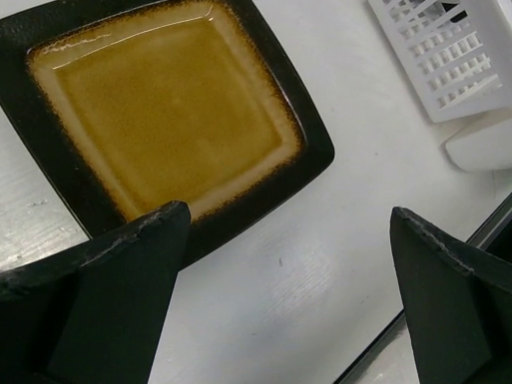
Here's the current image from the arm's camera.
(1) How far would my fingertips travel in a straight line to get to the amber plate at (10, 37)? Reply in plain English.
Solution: That's about 22 centimetres.
